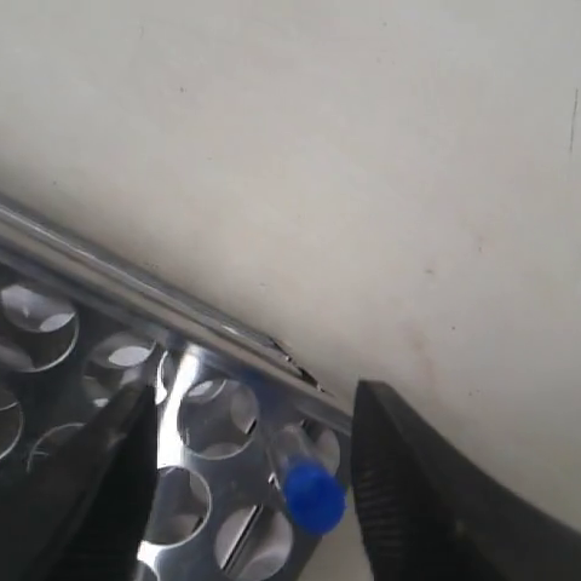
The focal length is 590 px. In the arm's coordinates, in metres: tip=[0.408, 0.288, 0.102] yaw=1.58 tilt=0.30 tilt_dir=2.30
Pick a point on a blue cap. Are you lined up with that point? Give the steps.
Blue cap: pixel (315, 496)
Going straight down, the gripper lands at: (225, 368)
Error right in the picture ~ 0.013 m
Error up in the picture ~ -0.017 m
Picture right, in the arm's axes = (cos(yaw), sin(yaw)) = (cos(1.58), sin(1.58)) = (-0.009, 1.000)
Picture up, in the arm's axes = (-sin(yaw), cos(yaw)) = (-1.000, -0.009)
Move = error right * picture right + error up * picture up = 0.013 * (-0.009, 1.000) + (-0.017) * (-1.000, -0.009) = (0.017, 0.013) m
Target = tip + move = (0.408, 0.288) + (0.017, 0.013) = (0.425, 0.301) m
Distance to move = sqrt(0.017**2 + 0.013**2) = 0.021 m
Lined up (within 0.02 m)? 0.021 >= 0.02, so no
